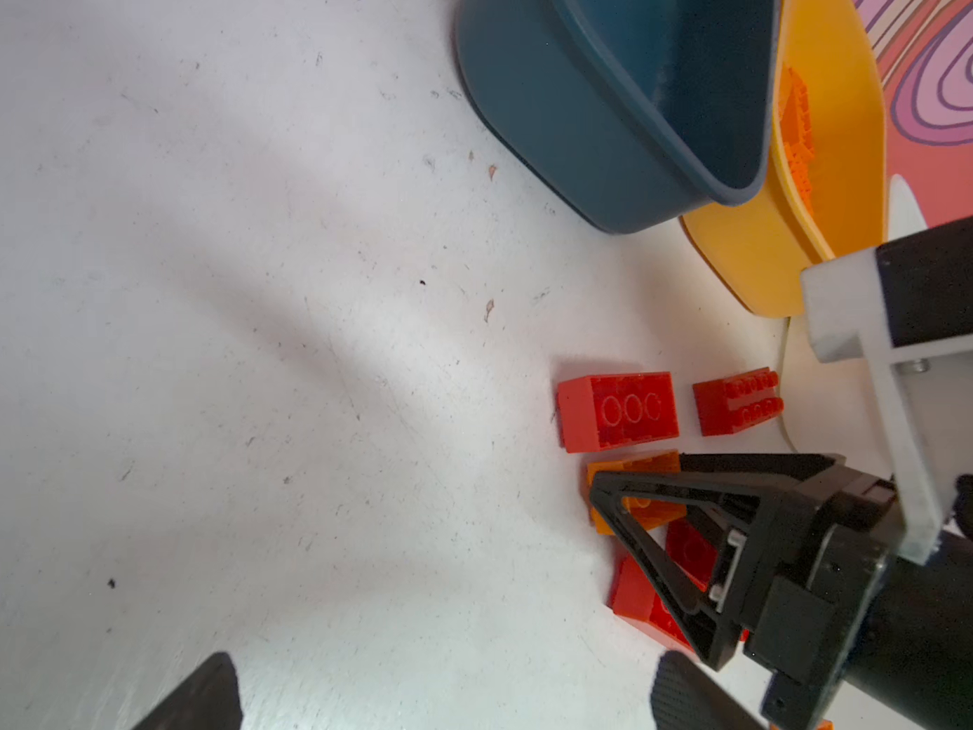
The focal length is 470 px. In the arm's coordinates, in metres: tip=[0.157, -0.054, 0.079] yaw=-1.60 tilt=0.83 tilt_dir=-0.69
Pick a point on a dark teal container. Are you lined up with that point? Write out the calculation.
Dark teal container: at (621, 92)
Spot straight below the gripper: (314, 609)
Error right in the image ≈ 0.085 m
Error up in the image ≈ 0.172 m
Image right, in the arm's axes = (cos(yaw), sin(yaw)) = (cos(-1.60), sin(-1.60)) = (-0.029, -1.000)
Image up, in the arm's axes = (-sin(yaw), cos(yaw)) = (1.000, -0.029)
Move = error right × image right + error up × image up = 0.085 × (-0.029, -1.000) + 0.172 × (1.000, -0.029) = (0.170, -0.090) m
Goal = tip + move = (0.157, -0.054) + (0.170, -0.090) = (0.327, -0.144) m
Length of the move = √(0.170² + (-0.090)²) = 0.192 m
Lined up (within 0.02 m)? 0.192 ≥ 0.02, so no
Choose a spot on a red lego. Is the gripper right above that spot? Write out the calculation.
Red lego: at (617, 410)
Spot straight below the gripper: (314, 609)
Error right in the image ≈ 0.132 m
Error up in the image ≈ 0.070 m
Image right, in the arm's axes = (cos(yaw), sin(yaw)) = (cos(-1.60), sin(-1.60)) = (-0.029, -1.000)
Image up, in the arm's axes = (-sin(yaw), cos(yaw)) = (1.000, -0.029)
Move = error right × image right + error up × image up = 0.132 × (-0.029, -1.000) + 0.070 × (1.000, -0.029) = (0.066, -0.134) m
Goal = tip + move = (0.157, -0.054) + (0.066, -0.134) = (0.223, -0.188) m
Length of the move = √(0.066² + (-0.134)²) = 0.149 m
Lined up (within 0.02 m)? 0.149 ≥ 0.02, so no
